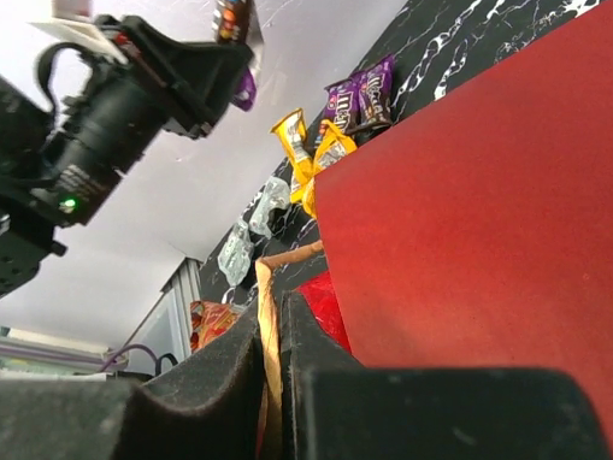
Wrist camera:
The 3D distance between pixel (93, 86) and pixel (260, 161) comes to 43 cm.
As the crow flies, pixel (251, 260) to pixel (77, 193) is 38 cm.
Looking through the camera, pixel (251, 260) is about 69 cm away.
Measured point to point, pixel (264, 212) and pixel (212, 46) are 36 cm apart.
Judging by eye, pixel (260, 161) is 76 cm from the camera.
The z-distance from the camera to pixel (264, 212) is 71 cm.
